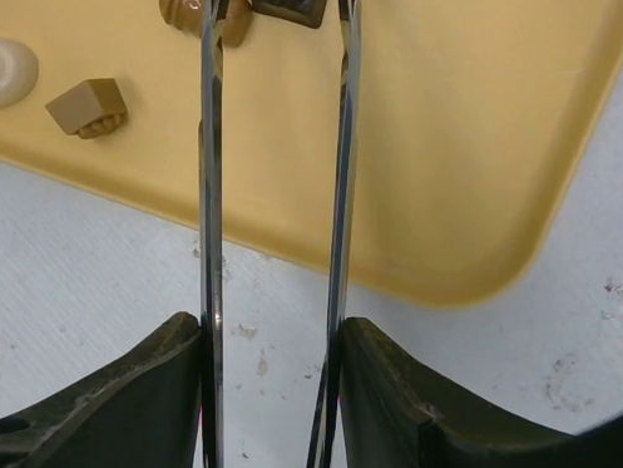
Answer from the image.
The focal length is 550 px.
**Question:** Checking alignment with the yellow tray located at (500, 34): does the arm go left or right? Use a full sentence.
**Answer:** Aligning the TCP with the yellow tray requires a shift to the right.

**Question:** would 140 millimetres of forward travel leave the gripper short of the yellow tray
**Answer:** nope

